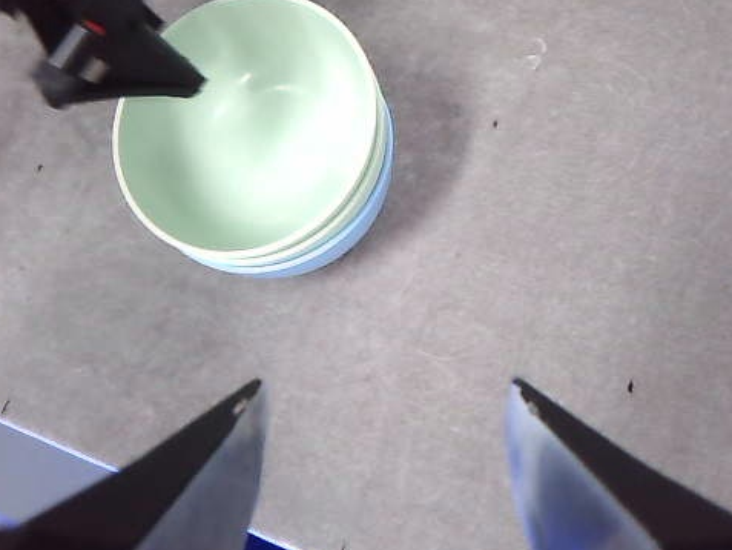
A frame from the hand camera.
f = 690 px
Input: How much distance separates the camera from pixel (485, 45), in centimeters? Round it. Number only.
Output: 42
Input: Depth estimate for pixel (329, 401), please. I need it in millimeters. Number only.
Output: 367
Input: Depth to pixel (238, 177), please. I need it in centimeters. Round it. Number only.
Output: 40
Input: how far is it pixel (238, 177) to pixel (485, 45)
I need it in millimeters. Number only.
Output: 168
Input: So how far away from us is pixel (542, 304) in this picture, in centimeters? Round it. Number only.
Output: 36
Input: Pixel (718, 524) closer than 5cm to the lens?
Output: No
